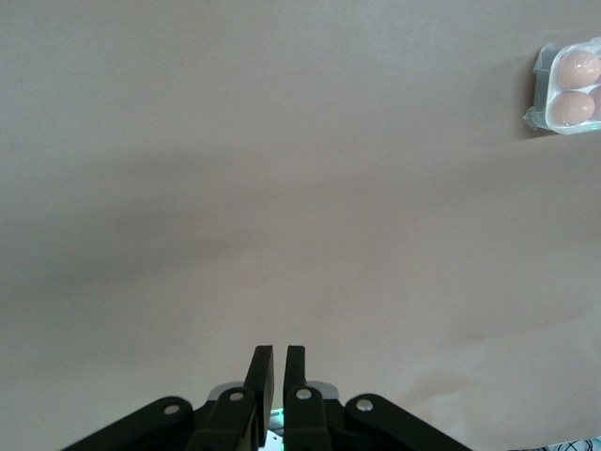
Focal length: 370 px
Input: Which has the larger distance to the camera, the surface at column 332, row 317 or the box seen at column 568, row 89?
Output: The surface at column 332, row 317
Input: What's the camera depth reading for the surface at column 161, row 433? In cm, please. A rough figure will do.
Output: Approximately 10cm
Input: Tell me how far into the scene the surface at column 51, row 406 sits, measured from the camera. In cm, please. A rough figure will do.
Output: Approximately 56cm
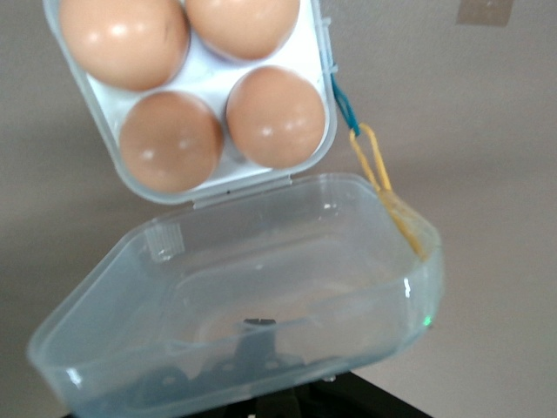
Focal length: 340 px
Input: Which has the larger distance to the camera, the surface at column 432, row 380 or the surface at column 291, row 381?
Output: The surface at column 432, row 380
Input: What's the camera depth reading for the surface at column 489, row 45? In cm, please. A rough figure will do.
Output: Approximately 18cm
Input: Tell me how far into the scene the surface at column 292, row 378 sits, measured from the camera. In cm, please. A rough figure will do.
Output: Approximately 11cm
